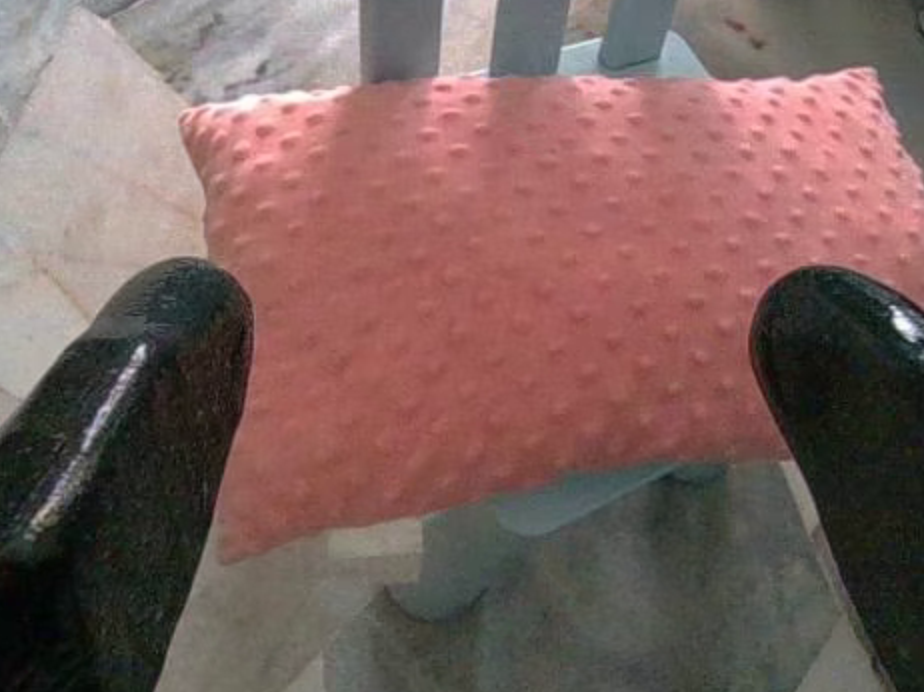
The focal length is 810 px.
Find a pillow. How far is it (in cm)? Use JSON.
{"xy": [569, 277], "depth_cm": 38.4}
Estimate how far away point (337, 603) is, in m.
0.663
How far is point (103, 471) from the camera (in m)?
0.063
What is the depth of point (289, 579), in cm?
66.4
